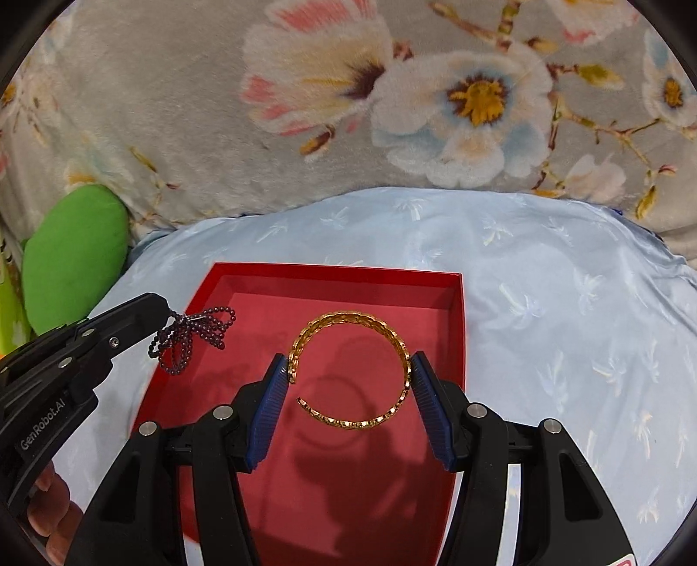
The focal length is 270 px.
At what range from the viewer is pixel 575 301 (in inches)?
7.59

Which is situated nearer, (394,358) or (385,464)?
(385,464)

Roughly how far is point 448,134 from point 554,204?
0.17m

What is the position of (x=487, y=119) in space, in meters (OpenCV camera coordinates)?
(0.151, -0.191, 0.225)

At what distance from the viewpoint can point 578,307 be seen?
19.0 cm

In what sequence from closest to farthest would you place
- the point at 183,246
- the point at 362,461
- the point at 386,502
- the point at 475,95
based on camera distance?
1. the point at 386,502
2. the point at 362,461
3. the point at 475,95
4. the point at 183,246

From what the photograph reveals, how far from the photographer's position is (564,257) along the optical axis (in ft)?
0.68

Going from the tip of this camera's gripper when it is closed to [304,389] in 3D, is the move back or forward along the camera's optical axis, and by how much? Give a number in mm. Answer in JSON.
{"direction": "forward", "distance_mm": 78}

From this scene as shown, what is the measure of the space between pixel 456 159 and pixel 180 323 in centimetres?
32.9

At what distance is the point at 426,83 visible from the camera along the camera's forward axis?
0.669ft

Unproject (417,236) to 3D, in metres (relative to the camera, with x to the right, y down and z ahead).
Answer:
(0.067, -0.055, 0.257)

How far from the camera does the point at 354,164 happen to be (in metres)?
0.32

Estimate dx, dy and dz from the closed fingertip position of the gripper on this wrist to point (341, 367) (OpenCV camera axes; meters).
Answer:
(-0.009, 0.025, 0.086)

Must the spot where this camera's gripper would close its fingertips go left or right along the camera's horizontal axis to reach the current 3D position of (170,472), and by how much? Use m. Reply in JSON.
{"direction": "left", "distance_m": 0.055}

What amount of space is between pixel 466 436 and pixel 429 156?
0.31m

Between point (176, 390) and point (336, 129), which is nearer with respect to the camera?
point (176, 390)

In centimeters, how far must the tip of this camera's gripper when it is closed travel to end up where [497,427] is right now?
7.8

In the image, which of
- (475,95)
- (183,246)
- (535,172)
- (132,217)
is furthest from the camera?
(132,217)

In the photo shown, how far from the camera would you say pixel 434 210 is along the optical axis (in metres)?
0.28

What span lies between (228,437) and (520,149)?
37.3 cm

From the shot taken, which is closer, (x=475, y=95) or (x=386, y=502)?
(x=386, y=502)

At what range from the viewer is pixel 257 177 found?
34.2 cm

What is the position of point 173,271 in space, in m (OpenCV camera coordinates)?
(-0.248, -0.030, 0.319)

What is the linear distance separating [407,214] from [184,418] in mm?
306

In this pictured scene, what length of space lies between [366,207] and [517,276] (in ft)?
0.61

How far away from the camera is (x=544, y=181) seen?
276 mm

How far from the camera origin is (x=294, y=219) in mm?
336
